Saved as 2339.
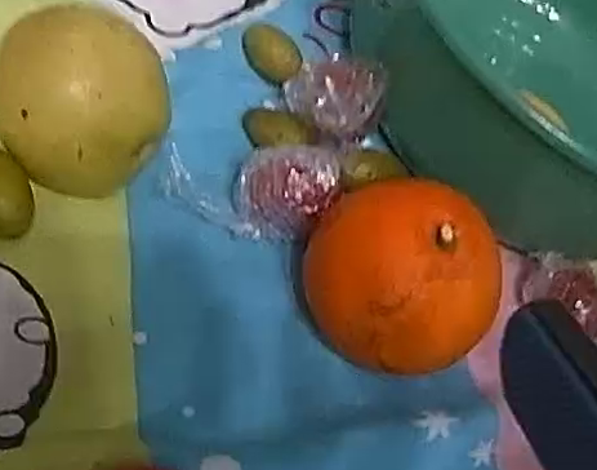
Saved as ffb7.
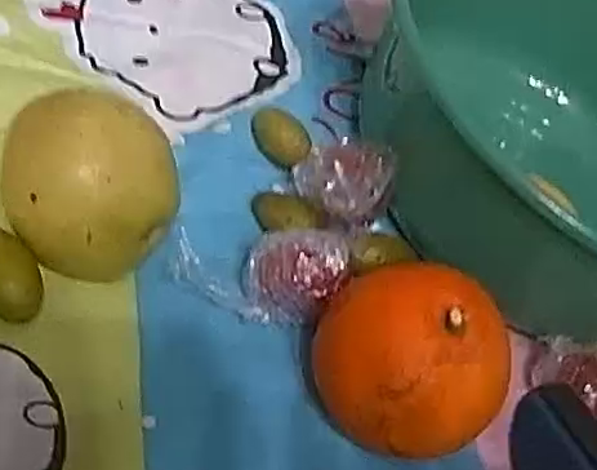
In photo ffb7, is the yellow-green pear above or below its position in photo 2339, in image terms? below
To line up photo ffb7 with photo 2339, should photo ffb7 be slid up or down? up
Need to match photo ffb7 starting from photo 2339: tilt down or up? up
